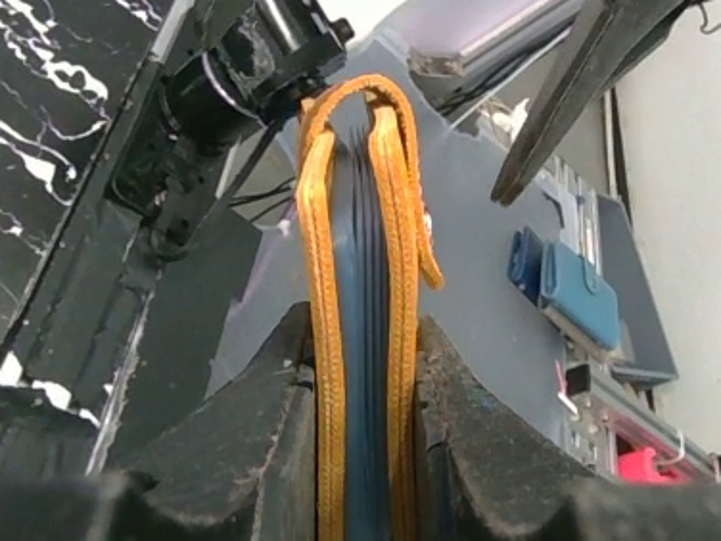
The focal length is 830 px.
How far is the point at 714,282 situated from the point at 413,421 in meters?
2.75

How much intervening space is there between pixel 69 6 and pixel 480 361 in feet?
1.44

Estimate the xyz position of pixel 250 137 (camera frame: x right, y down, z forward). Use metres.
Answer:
(-0.082, -0.100, 0.616)

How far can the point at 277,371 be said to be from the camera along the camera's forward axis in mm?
104

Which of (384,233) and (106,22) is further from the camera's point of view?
(106,22)

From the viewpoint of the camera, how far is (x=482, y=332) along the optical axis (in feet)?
2.47

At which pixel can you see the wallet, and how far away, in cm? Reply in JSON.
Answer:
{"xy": [363, 281], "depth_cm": 10.9}

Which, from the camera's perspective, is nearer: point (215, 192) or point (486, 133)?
point (215, 192)

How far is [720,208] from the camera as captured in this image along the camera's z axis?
8.994 ft

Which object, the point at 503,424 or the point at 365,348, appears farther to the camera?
the point at 365,348

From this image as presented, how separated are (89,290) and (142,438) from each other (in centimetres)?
9.0

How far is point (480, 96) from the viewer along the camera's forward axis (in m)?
0.84

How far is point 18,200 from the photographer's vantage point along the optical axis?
0.47 meters

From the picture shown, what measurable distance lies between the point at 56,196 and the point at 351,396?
1.415 ft

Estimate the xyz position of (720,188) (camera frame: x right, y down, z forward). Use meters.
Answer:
(1.229, -0.280, 2.781)

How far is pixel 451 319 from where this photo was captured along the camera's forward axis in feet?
2.39

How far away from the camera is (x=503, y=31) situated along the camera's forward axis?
80.8 cm

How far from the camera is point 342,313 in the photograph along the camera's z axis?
0.11 metres
